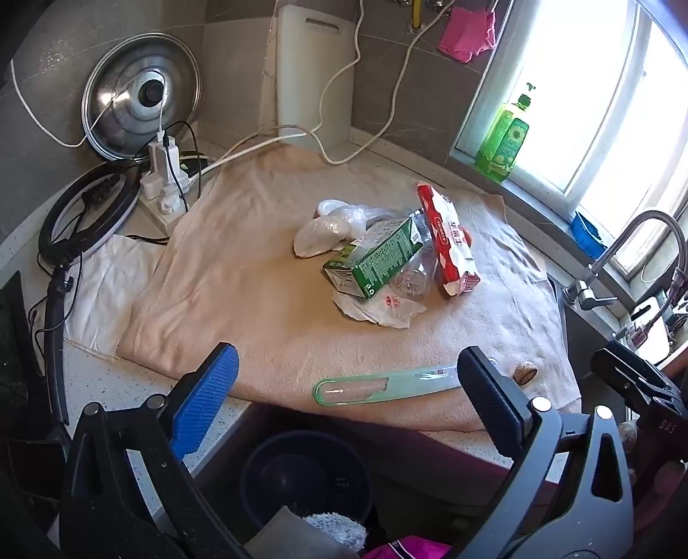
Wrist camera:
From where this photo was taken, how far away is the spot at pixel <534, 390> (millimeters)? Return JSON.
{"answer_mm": 264}
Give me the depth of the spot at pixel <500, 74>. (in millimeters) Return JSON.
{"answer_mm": 455}
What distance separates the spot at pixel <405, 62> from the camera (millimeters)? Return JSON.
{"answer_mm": 476}
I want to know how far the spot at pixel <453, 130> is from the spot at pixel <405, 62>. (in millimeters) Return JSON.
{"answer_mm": 207}
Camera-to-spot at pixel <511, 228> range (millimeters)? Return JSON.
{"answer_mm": 529}
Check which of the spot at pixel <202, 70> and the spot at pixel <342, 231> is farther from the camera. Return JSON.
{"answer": "spot at pixel <202, 70>"}
